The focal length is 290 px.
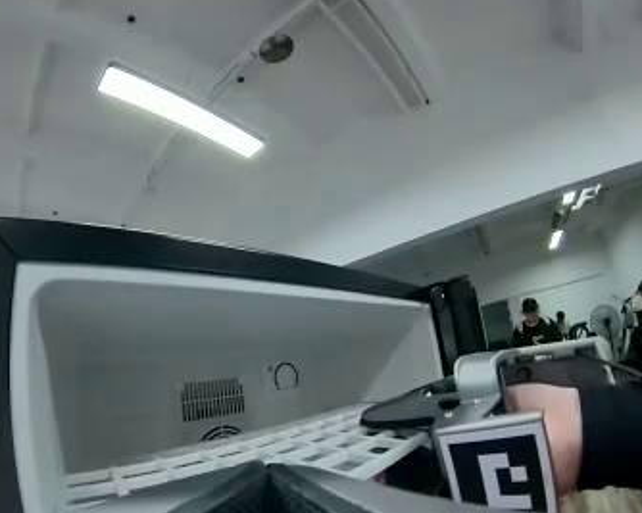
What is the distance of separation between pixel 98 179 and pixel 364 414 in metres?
3.992

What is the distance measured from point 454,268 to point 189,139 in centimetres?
516.8

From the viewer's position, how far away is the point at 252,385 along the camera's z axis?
35.5 cm

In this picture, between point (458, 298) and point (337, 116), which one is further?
point (337, 116)

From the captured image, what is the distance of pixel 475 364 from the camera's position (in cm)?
16.8

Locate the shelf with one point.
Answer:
(260,448)

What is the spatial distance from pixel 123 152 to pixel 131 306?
353.7cm

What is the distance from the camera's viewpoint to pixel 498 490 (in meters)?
0.100

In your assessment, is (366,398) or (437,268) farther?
(437,268)

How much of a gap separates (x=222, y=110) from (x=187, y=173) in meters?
1.006

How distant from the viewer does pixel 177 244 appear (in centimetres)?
14.2

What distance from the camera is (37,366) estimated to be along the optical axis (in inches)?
3.26

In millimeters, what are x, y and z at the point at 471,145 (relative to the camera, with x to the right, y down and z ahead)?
(1321, -996, 2504)

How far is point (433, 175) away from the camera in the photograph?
2.672 metres

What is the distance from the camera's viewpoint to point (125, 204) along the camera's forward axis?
347.7 cm

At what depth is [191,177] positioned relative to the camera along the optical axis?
3.431 meters

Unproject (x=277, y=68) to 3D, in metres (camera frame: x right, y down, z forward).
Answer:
(-0.319, -1.701, 2.468)

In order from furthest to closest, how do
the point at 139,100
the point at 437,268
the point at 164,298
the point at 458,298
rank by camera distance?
1. the point at 437,268
2. the point at 139,100
3. the point at 458,298
4. the point at 164,298
